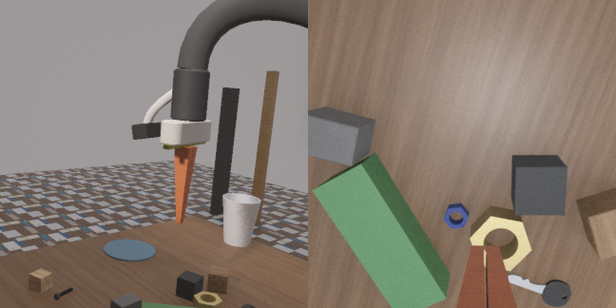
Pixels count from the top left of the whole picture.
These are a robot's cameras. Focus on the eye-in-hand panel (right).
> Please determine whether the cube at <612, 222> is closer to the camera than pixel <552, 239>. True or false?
True.
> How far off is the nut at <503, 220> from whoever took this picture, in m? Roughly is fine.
0.25
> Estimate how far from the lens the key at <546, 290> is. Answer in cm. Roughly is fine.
28
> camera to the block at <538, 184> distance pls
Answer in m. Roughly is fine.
0.23
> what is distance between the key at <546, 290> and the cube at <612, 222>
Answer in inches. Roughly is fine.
3
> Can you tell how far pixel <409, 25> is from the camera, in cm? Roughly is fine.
24
